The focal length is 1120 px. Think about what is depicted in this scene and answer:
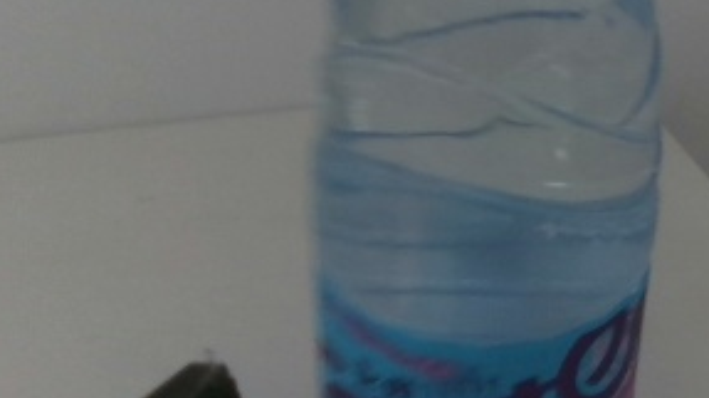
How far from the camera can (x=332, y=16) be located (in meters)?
0.369

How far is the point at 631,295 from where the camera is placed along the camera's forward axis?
194 mm

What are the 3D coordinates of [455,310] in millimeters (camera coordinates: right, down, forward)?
(17, 18, 184)

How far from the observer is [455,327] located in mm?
185

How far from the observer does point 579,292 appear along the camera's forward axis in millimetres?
184

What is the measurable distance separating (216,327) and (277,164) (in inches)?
3.07

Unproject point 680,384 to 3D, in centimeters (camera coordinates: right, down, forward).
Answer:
(7.9, 4.5, 26.7)

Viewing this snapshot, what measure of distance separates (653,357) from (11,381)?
15.3 centimetres

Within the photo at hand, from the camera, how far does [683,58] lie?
404 mm

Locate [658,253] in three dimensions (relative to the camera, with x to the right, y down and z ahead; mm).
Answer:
(87, 16, 314)

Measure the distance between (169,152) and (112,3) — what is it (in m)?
0.048

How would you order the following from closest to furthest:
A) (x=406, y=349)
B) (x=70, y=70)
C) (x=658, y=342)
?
1. (x=406, y=349)
2. (x=658, y=342)
3. (x=70, y=70)

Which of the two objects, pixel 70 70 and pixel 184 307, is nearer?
pixel 184 307

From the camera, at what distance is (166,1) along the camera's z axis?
356mm

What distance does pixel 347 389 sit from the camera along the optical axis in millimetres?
207

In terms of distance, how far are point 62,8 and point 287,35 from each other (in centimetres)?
6.7

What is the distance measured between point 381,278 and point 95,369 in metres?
0.117

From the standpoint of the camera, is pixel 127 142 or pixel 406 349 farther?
pixel 127 142

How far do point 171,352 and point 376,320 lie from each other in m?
0.105

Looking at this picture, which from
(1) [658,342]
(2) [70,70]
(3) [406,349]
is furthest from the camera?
(2) [70,70]

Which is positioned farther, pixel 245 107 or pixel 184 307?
pixel 245 107

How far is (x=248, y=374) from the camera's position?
27.6 centimetres

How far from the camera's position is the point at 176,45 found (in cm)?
36.6
